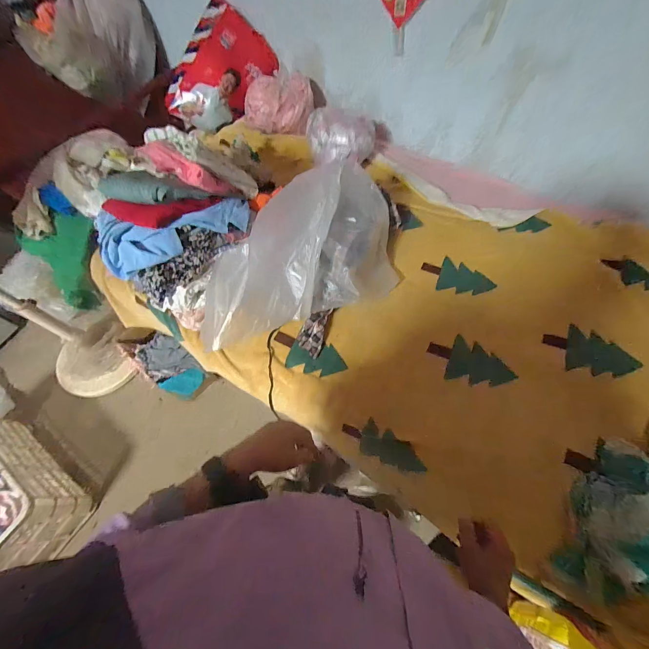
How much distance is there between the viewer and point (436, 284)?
87.1cm

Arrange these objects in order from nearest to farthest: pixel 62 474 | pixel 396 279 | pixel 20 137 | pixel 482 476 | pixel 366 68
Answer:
pixel 482 476 < pixel 396 279 < pixel 366 68 < pixel 62 474 < pixel 20 137

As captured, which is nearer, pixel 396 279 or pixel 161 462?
pixel 396 279

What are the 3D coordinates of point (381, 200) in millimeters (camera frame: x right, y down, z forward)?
(153, -334, 802)

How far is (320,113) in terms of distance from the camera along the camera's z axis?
3.287ft

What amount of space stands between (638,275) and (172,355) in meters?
1.524

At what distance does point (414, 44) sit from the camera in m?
0.938

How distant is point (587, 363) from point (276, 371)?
0.768 meters

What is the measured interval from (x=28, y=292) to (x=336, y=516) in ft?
5.648

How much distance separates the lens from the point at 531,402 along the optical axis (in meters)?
0.664

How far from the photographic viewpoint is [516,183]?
1.023 m

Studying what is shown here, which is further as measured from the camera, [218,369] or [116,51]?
[116,51]

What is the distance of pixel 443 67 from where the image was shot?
3.115 feet

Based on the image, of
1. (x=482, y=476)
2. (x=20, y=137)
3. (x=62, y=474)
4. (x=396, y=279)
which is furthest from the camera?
(x=20, y=137)

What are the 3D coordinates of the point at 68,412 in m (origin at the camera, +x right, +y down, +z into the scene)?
(-1.168, 0.400, 1.359)

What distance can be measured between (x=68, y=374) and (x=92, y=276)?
0.695 meters

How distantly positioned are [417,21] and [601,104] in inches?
22.47

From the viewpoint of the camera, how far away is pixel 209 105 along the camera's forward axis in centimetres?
120.6

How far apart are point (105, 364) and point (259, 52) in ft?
4.956

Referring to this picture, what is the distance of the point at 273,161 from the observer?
45.97 inches

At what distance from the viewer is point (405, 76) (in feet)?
3.318

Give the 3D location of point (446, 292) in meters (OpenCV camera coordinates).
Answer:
(0.351, -0.093, 0.858)

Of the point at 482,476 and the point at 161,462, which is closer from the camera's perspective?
the point at 482,476
